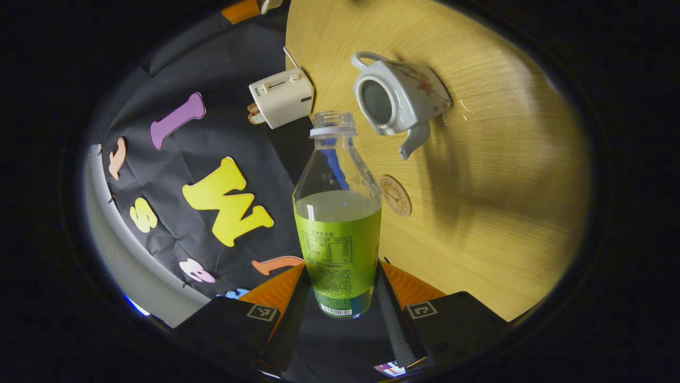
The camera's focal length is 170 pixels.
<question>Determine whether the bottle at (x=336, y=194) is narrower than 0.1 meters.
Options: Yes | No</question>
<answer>Yes</answer>
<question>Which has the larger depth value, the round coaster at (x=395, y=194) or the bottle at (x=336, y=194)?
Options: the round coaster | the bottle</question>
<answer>the round coaster</answer>
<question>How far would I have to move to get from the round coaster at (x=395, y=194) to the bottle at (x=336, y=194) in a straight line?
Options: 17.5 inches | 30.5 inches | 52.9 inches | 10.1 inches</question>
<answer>10.1 inches</answer>
